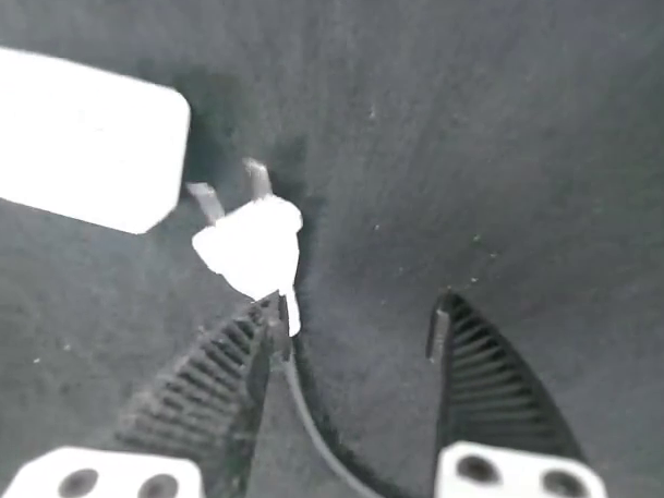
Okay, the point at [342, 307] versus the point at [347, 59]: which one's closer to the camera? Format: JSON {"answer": "point at [347, 59]"}
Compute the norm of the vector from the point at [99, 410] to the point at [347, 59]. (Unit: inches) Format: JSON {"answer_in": 5}
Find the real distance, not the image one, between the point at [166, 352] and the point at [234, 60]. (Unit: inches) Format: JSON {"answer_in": 3}
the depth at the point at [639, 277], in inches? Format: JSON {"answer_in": 5}
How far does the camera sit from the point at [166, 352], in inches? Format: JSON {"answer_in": 6}
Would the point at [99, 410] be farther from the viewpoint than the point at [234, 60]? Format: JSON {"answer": true}
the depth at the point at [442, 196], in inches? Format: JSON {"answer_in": 5}
